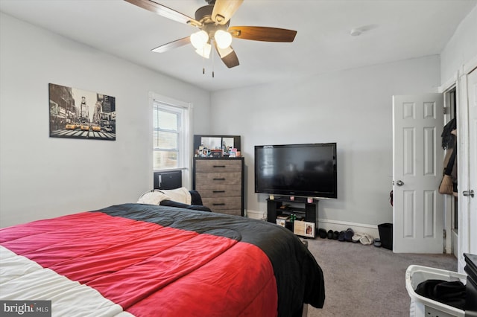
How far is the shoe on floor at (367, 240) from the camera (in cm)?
338.5
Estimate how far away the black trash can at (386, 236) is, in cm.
318.2
